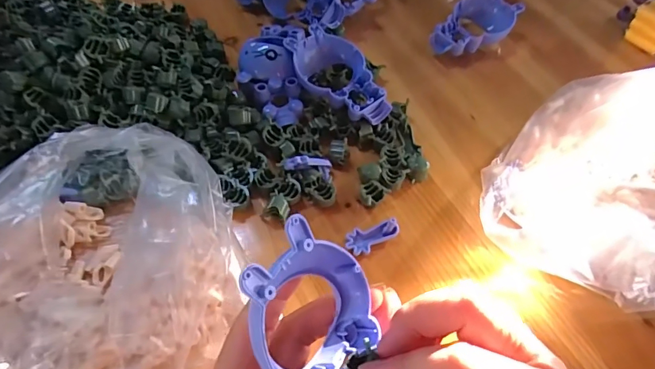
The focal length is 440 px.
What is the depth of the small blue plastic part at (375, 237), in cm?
31.1
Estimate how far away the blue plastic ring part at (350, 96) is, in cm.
37.4
